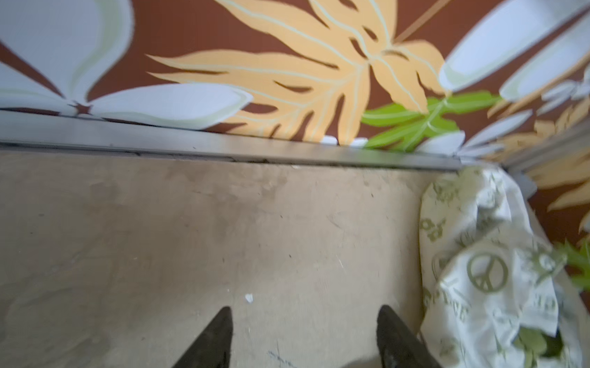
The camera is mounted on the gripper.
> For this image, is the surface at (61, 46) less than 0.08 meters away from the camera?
No.
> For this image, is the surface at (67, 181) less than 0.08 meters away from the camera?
No.
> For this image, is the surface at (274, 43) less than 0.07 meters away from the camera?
No.
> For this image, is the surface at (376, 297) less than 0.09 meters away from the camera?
No.
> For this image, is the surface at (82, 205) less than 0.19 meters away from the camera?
Yes.
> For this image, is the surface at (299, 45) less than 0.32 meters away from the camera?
Yes.
